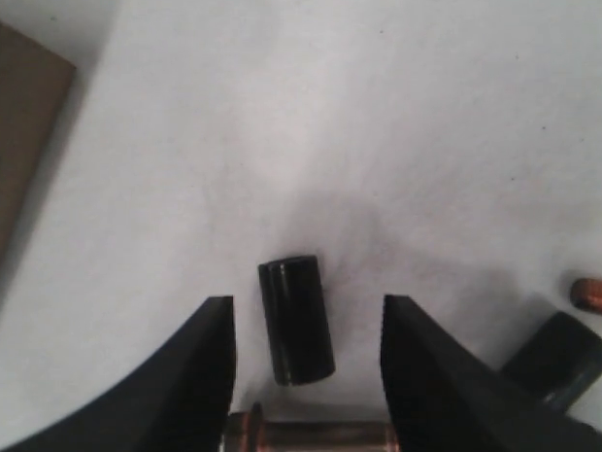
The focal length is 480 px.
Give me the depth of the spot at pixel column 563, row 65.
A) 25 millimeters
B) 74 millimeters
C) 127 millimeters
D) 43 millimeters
C
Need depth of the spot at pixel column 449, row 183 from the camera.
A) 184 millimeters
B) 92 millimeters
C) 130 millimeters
C
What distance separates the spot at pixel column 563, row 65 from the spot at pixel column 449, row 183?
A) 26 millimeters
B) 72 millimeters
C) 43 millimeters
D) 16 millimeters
C
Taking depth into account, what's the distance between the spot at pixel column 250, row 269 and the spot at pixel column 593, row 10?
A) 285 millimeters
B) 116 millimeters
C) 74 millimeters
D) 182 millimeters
B
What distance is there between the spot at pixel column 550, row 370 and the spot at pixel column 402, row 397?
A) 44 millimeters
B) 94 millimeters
A
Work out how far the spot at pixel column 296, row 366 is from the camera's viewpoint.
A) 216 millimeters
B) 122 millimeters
B
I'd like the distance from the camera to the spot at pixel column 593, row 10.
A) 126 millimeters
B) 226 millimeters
A
